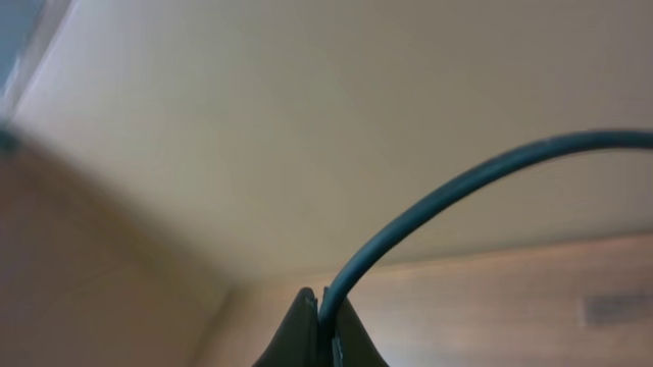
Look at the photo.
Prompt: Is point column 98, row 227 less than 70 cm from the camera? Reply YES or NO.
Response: NO

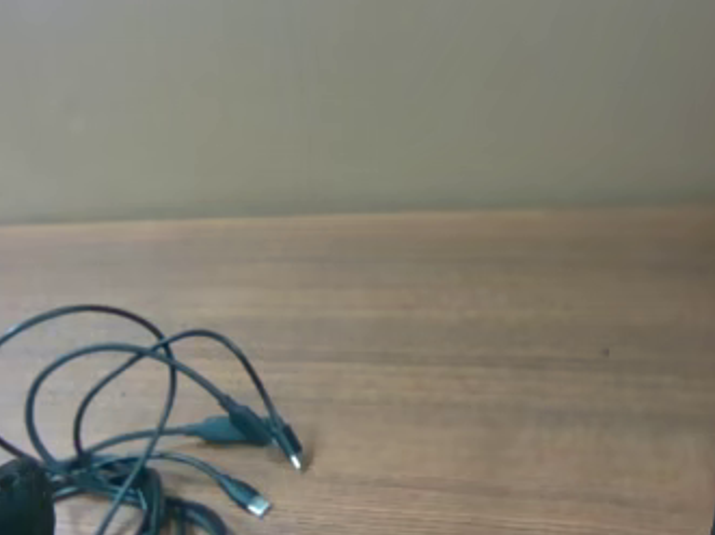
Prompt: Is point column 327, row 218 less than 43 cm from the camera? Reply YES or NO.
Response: NO

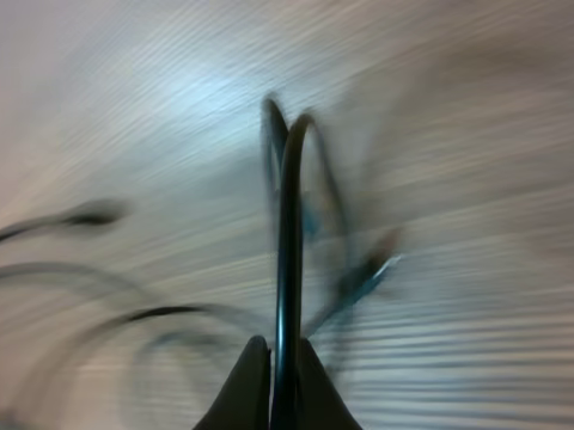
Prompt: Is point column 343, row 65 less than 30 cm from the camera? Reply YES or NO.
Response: YES

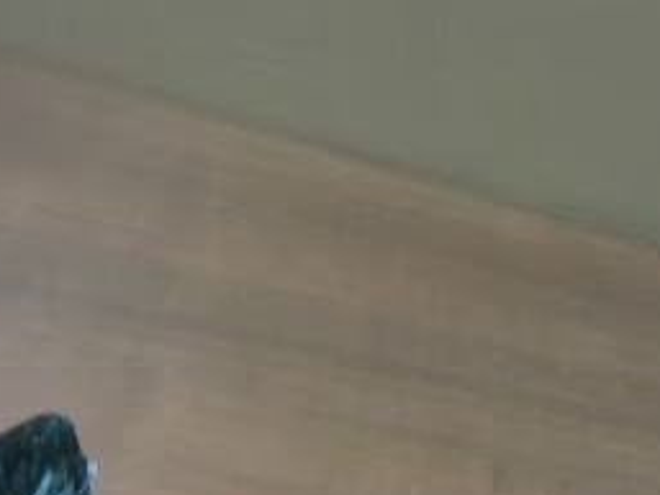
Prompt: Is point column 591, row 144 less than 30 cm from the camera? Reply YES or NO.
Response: NO

